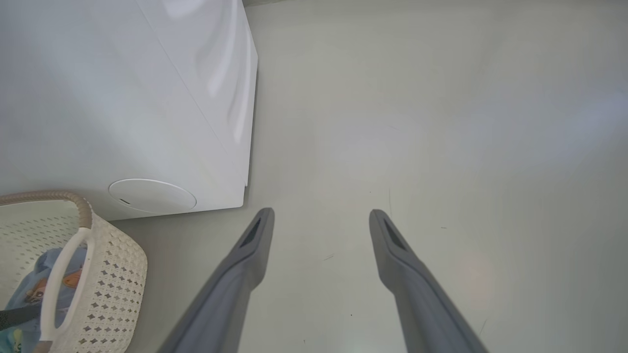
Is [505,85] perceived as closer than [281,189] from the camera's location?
No

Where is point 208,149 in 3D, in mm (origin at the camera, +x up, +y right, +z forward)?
(30, -124, 280)

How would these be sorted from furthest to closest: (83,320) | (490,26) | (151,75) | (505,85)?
(490,26), (505,85), (83,320), (151,75)

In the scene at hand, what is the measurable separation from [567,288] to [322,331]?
0.991 feet

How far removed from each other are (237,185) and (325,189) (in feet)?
0.453

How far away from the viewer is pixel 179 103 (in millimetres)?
227

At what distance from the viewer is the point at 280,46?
651mm

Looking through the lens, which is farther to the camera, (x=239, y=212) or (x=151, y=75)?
(x=239, y=212)

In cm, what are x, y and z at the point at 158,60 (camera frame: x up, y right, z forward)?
(9.7, -13.2, 19.9)

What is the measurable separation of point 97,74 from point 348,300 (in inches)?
13.24

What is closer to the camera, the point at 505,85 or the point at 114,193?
the point at 114,193

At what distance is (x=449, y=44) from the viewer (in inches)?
22.58

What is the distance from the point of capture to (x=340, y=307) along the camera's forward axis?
298 mm

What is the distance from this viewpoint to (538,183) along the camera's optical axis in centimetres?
35.5

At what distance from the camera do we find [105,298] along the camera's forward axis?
26.1 cm

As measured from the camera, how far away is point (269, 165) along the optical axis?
0.435 metres

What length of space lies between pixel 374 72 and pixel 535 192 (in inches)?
14.77

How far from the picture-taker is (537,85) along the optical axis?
1.536 feet

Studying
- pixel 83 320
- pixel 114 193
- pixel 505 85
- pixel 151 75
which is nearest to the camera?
pixel 151 75

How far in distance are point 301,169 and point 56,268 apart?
31.8cm

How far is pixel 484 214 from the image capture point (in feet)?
1.116

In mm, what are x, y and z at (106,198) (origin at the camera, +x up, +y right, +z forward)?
(-33, -289, 323)

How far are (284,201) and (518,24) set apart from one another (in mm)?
745
